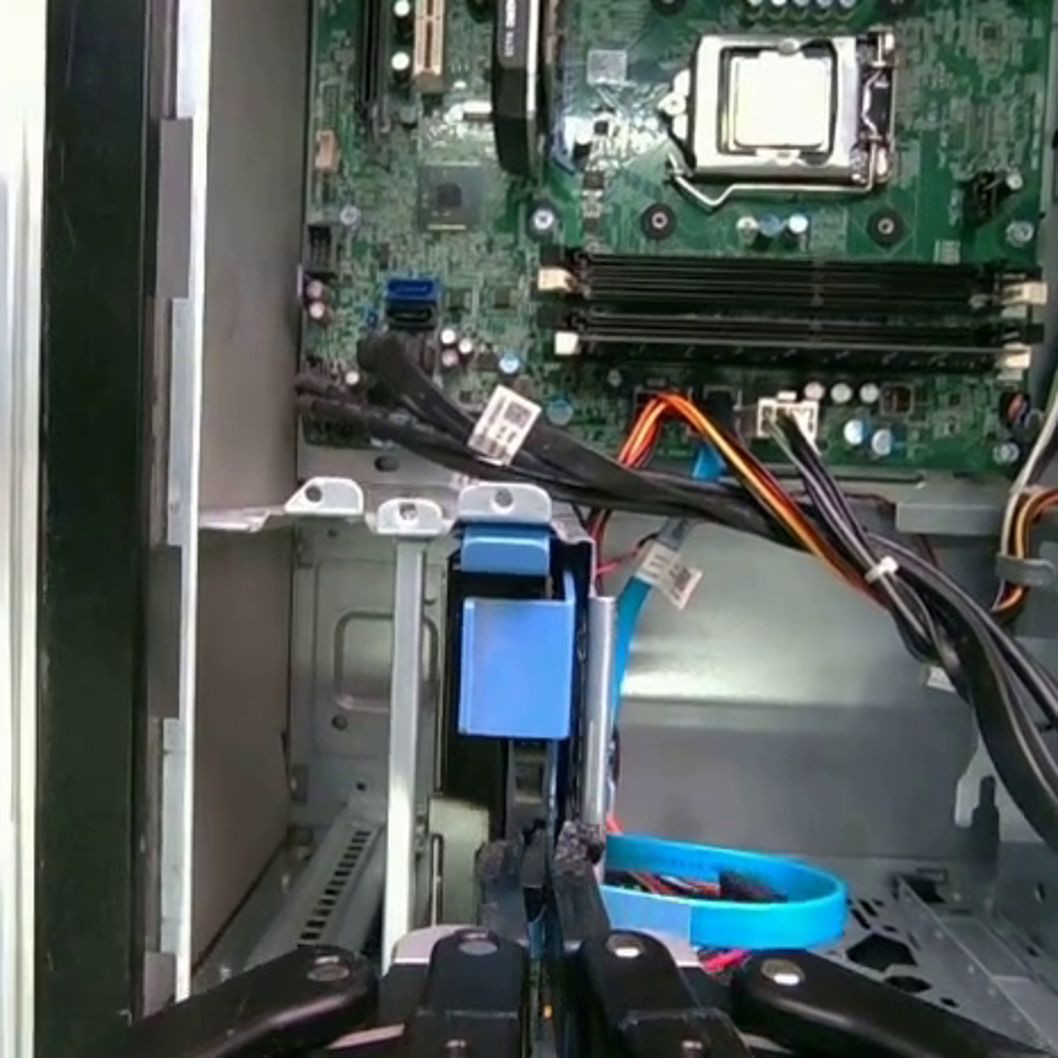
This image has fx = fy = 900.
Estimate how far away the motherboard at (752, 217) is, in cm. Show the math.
True size ≈ 24.3 cm
Edges: (308, 204), (1038, 226)
Size in the image = √((1038 - 308)² + (226 - 204)²) = 730 px
Distance from the camera = focal length × true size / size in the image = 900 × 24.3 / 730 = 30.0 cm
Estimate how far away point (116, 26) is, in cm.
15.2
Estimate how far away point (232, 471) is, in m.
0.24
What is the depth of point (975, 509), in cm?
30.3
